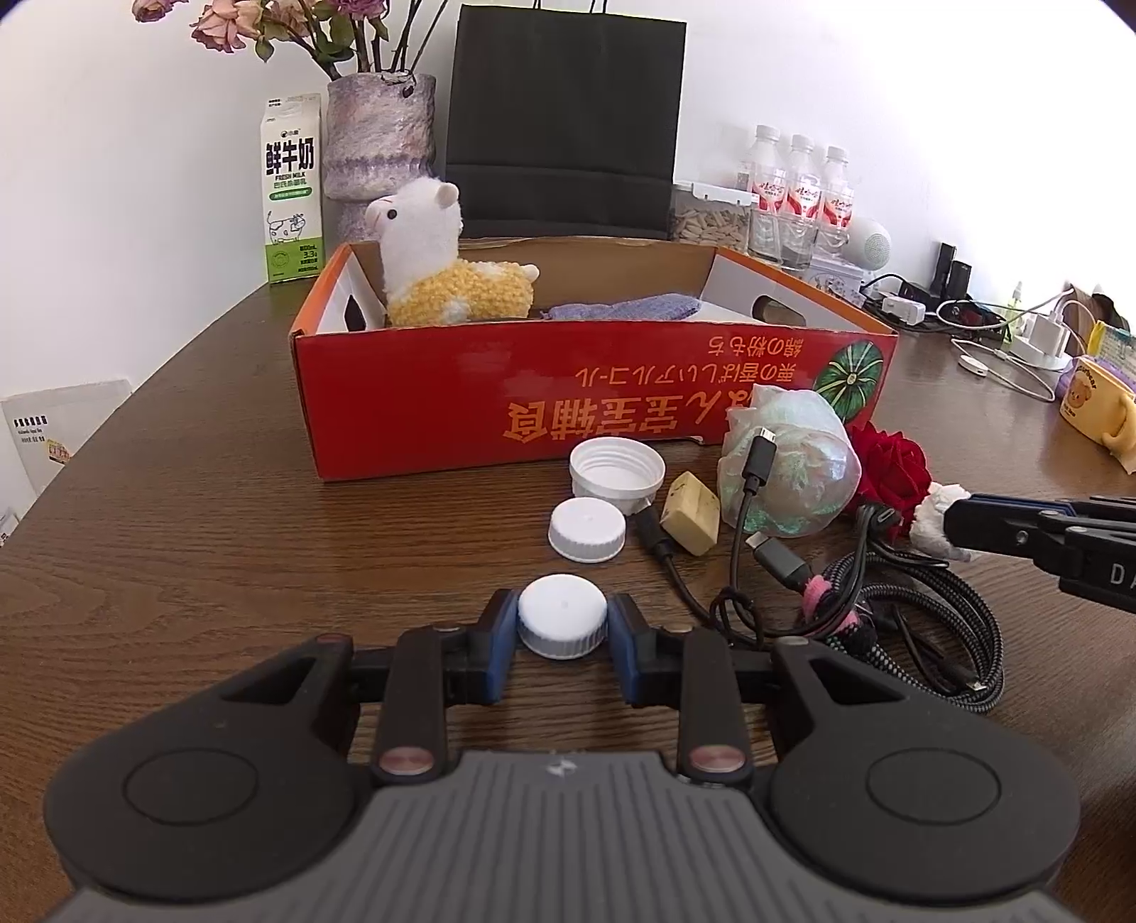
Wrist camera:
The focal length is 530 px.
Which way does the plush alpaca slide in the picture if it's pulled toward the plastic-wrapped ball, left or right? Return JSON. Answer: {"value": "right"}
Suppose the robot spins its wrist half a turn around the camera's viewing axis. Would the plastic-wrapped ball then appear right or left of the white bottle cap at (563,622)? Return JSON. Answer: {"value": "left"}
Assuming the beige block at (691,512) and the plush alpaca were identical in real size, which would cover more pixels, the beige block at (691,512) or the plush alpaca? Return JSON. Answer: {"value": "the beige block"}
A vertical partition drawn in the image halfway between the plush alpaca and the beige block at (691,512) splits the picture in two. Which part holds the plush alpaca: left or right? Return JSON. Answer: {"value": "left"}
